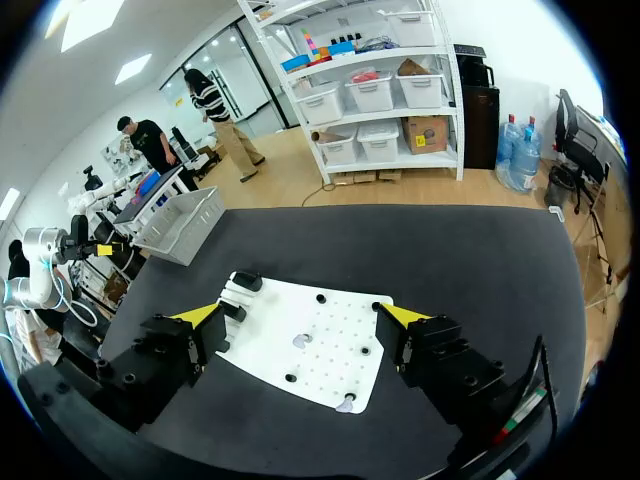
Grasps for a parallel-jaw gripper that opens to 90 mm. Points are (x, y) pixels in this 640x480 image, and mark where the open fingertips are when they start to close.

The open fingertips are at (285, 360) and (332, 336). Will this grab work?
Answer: No

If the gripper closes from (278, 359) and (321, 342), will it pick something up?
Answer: No

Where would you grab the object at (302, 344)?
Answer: [[300, 331], [308, 352]]

